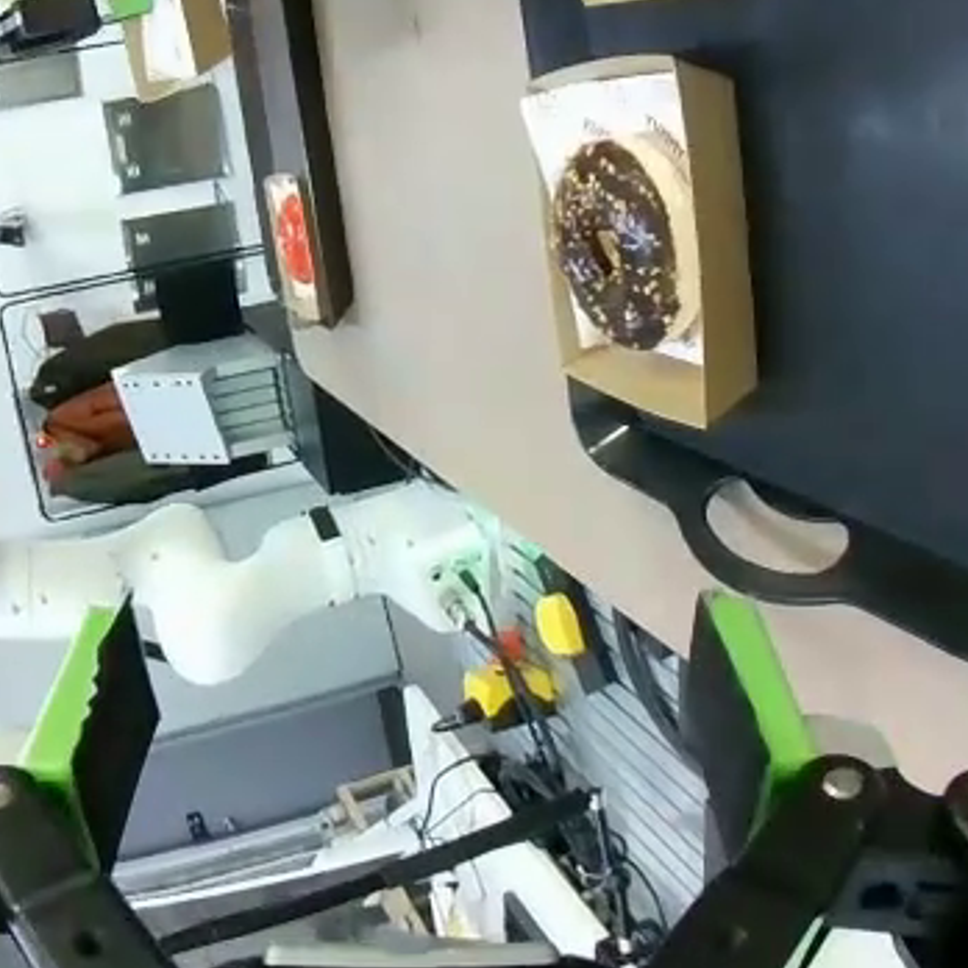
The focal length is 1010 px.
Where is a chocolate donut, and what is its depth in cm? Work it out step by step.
Location: (624, 229)
Edges: (617, 139), (631, 347)
Size in the image = √((631 - 617)² + (347 - 139)²) = 208 px
Actual size ≈ 9.2 cm
Distance = focal length · actual size / size in the image = 1010 · 9.2 / 208 = 44.7 cm
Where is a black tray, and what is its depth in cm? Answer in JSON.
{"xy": [877, 54], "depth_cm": 29.8}
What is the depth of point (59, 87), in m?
4.001
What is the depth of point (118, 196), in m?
4.161
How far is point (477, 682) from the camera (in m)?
1.079
